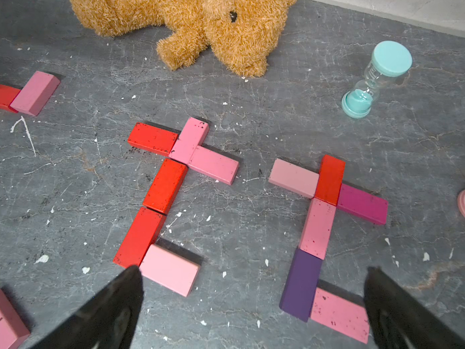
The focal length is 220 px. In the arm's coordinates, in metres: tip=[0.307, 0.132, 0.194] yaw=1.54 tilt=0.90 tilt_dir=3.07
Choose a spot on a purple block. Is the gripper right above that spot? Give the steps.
Purple block: pixel (301, 283)
Where the gripper would land: (249, 267)
Error right in the picture ≈ 0.056 m
Error up in the picture ≈ -0.014 m
Picture right, in the arm's axes = (cos(yaw), sin(yaw)) = (cos(1.54), sin(1.54)) = (0.031, 1.000)
Picture up, in the arm's axes = (-sin(yaw), cos(yaw)) = (-1.000, 0.031)
Move = error right * picture right + error up * picture up = 0.056 * (0.031, 1.000) + (-0.014) * (-1.000, 0.031) = (0.016, 0.056) m
Goal = tip + move = (0.307, 0.132) + (0.016, 0.056) = (0.323, 0.188) m
Length of the move = sqrt(0.016^2 + 0.056^2) = 0.058 m
Lined up (within 0.02 m)? 0.058 >= 0.02, so no
